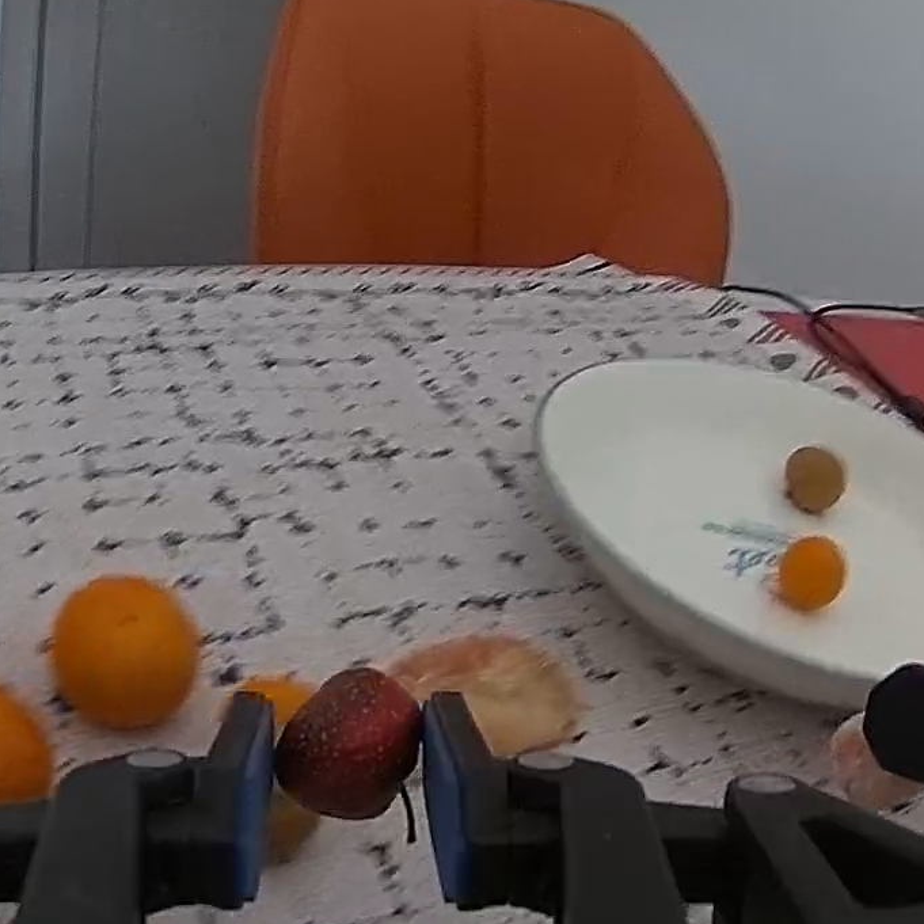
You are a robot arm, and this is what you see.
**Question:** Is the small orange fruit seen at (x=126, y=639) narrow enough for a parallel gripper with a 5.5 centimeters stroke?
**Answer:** Yep.

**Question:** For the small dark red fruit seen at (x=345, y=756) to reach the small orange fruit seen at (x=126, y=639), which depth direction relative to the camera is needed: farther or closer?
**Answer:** farther

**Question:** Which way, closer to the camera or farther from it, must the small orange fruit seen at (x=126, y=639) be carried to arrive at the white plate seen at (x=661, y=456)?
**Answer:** farther

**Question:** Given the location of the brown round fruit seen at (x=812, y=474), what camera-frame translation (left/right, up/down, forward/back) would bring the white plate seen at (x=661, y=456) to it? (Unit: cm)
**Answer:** right by 6.4, down by 0.7, back by 0.7

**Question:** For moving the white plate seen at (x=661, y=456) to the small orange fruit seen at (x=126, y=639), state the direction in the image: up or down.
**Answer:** down

